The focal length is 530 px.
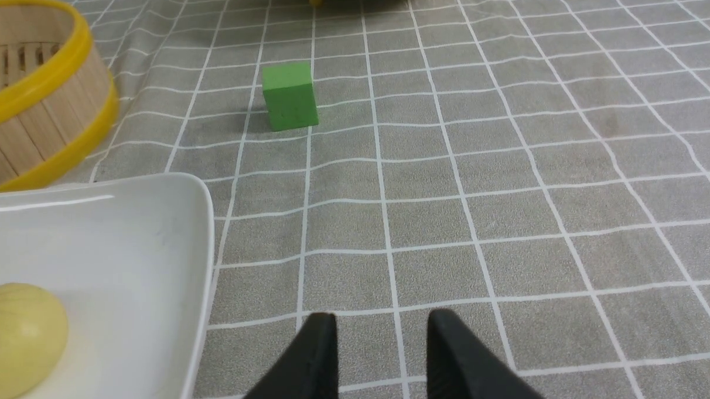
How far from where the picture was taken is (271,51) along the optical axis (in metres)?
0.500

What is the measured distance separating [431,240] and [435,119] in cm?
12.5

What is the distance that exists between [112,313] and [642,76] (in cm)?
40.2

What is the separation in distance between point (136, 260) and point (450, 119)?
0.761 feet

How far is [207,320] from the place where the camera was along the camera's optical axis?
271 millimetres

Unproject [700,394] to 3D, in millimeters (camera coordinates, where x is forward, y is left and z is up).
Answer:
(219, -144, -81)

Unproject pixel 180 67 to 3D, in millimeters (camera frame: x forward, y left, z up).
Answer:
(487, 158, 119)

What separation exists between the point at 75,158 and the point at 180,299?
17.7 cm

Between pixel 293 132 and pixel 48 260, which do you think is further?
pixel 293 132

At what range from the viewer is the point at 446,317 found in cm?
11.0

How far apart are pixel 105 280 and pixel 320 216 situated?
12.3cm

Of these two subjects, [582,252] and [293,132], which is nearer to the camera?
[582,252]

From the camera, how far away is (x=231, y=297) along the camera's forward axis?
280mm

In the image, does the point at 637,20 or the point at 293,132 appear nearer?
the point at 293,132

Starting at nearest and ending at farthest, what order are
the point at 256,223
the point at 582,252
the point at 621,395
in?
the point at 621,395, the point at 582,252, the point at 256,223

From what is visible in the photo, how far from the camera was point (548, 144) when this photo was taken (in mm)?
357

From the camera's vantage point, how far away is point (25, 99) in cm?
34.3

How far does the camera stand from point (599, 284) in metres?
0.266

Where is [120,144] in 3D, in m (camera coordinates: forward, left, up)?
(0.392, 0.171, 0.040)

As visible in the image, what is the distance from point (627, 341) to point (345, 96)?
27.0 centimetres

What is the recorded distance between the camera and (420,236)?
30.1cm

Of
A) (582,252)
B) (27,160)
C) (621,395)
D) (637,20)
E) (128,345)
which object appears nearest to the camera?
(621,395)

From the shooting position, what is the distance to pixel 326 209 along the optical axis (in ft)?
1.069
